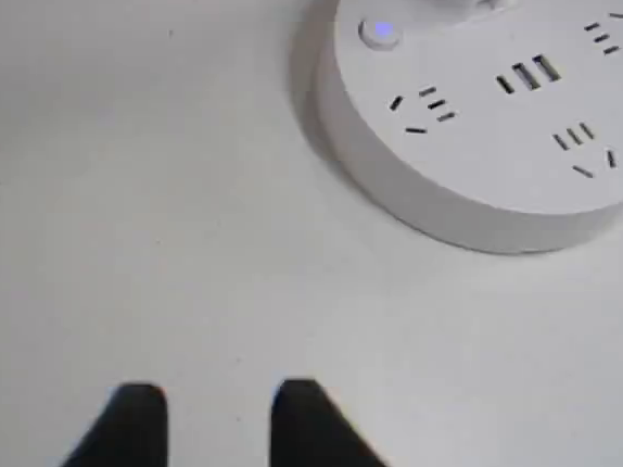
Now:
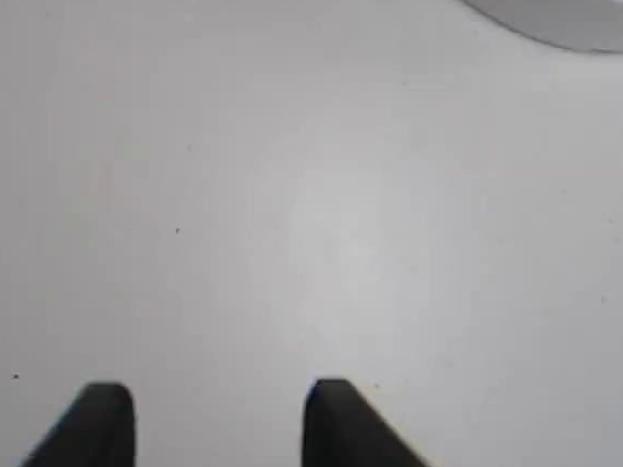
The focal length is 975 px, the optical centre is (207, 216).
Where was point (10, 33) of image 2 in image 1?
[101, 298]
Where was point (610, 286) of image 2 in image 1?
[577, 423]
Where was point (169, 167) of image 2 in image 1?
[225, 376]
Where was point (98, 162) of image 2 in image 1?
[173, 379]
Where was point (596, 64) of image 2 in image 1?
[529, 262]
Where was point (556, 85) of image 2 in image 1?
[501, 280]
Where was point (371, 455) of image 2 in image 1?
on the gripper
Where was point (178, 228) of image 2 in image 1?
[238, 419]
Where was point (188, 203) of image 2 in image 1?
[242, 400]
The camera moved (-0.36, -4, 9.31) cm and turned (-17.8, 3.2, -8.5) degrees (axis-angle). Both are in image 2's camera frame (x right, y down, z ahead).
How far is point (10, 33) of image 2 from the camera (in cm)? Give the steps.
Match in image 1: (101, 298)
Lens distortion: small
With the camera's turn undone = (101, 298) rotated by (17.8, -3.2, 8.5) degrees = (54, -30)
Shift in y = -30 - 33 = -63 px
Pixels from centre = -30 - 216 = -246 px
Depth = (focal length · move down - pixels from centre · move ahead) / shift = (975 · (-4) - (-246) · 9.31) / (-63) = (-3900 - (-2290.26)) / (-63) = -1609.74 / (-63) = 25.6 cm
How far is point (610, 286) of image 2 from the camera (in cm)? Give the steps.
Match in image 1: (577, 423)
Lens distortion: small
With the camera's turn undone = (577, 423) rotated by (17.8, -3.2, 8.5) degrees = (497, 163)
Shift in y = 163 - 286 = -123 px
Pixels from centre = 163 - 216 = -53 px
Depth = (focal length · move down - pixels from centre · move ahead) / shift = (975 · (-4) - (-53) · 9.31) / (-123) = (-3900 - (-493.43)) / (-123) = -3406.57 / (-123) = 27.7 cm
